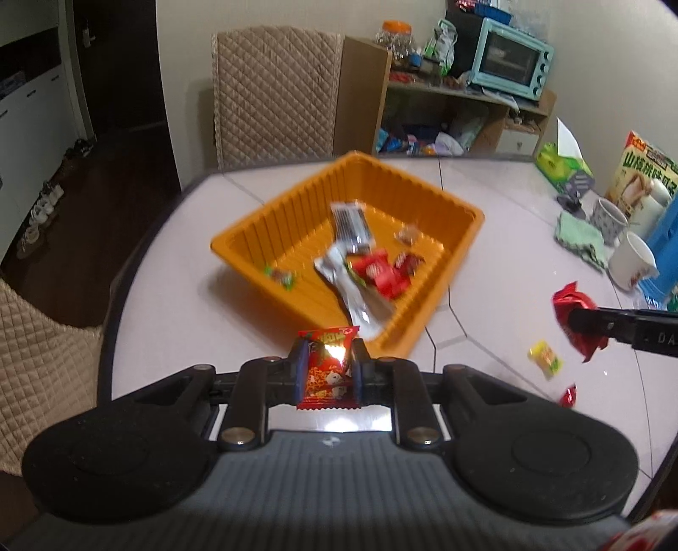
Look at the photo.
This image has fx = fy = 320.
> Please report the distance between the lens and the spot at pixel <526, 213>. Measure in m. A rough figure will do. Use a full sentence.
The spot at pixel <526, 213> appears at a camera distance of 0.52 meters.
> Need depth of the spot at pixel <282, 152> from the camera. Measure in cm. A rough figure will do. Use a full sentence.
Relative to the camera, the spot at pixel <282, 152> sits at a depth of 111 centimeters.
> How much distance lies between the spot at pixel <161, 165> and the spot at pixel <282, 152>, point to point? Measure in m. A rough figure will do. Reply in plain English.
Straight-line distance, the spot at pixel <161, 165> to the spot at pixel <282, 152>: 1.28 meters.
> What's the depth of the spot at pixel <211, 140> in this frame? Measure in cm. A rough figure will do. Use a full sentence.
The depth of the spot at pixel <211, 140> is 123 centimeters.
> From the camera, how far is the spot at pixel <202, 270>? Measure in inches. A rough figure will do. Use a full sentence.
The estimated depth of the spot at pixel <202, 270> from the camera is 14 inches.
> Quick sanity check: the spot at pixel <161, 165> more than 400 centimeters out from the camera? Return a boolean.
False
